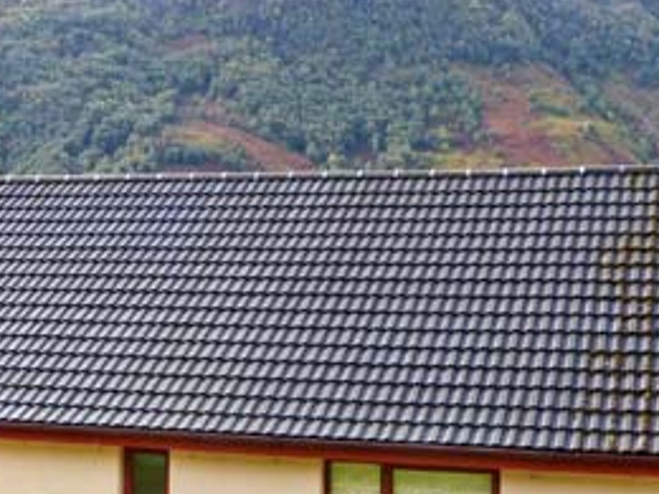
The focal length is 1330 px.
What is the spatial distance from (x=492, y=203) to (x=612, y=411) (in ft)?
13.6

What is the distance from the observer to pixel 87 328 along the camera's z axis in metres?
15.5

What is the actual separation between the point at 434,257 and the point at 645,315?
2.67m

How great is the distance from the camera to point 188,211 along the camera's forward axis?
57.1 feet

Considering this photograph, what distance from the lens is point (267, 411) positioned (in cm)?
1356

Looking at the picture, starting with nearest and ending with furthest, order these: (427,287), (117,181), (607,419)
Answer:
(607,419) → (427,287) → (117,181)

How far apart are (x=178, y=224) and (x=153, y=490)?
4.27 metres

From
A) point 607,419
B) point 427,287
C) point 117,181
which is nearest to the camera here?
point 607,419

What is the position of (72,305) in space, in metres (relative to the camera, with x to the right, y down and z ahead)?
(-3.12, 0.71, 15.93)

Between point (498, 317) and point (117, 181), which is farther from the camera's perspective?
point (117, 181)

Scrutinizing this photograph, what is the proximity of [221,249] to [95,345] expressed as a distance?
2226 mm

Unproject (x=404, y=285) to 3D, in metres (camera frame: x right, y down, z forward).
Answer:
(0.85, 0.44, 15.25)

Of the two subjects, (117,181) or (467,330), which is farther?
(117,181)

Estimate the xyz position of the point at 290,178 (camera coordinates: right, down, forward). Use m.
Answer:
(-0.53, -0.91, 17.82)

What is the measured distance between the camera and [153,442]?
44.8ft

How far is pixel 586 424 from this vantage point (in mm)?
12714

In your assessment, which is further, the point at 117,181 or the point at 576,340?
the point at 117,181

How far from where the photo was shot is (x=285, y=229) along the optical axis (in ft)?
54.6

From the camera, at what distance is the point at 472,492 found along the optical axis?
42.8 ft

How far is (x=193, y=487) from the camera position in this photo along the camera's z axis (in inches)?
540

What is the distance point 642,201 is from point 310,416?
5053 millimetres

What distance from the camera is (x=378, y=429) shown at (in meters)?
13.1

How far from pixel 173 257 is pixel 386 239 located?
105 inches
